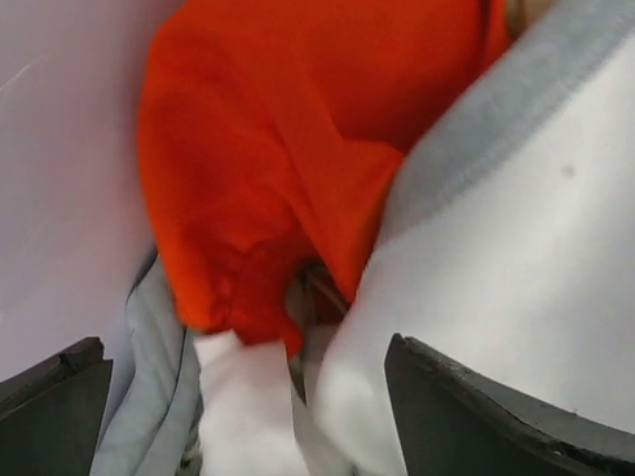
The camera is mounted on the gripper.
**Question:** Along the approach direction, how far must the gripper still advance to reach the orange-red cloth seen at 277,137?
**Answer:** About 7.3 centimeters.

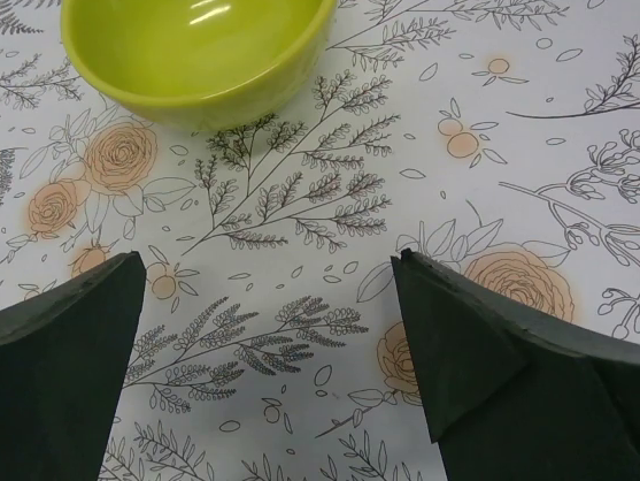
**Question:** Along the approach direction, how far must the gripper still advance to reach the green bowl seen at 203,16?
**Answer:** About 11.8 centimeters.

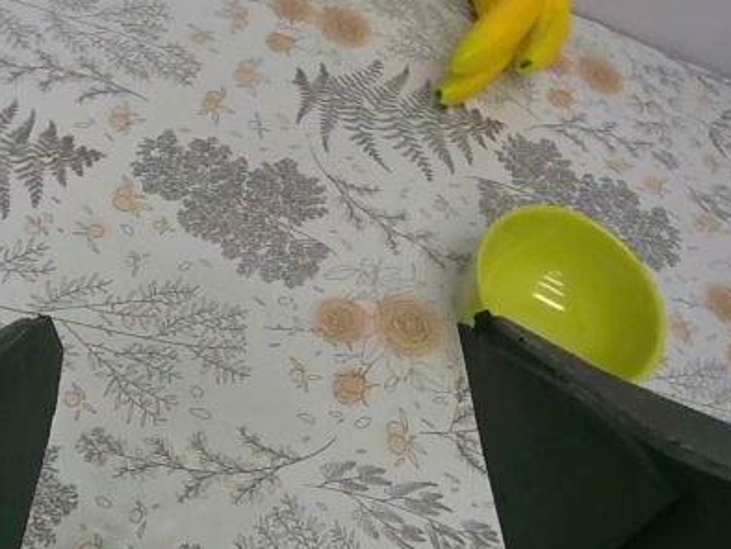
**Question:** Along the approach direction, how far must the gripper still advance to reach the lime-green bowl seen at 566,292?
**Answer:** About 16.5 centimeters.

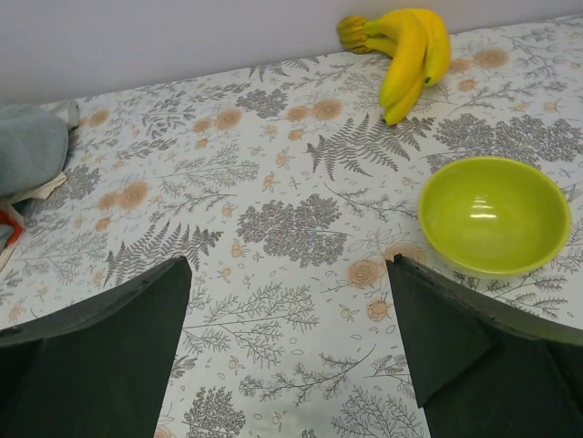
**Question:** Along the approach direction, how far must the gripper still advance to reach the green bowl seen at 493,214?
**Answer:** About 12.5 centimeters.

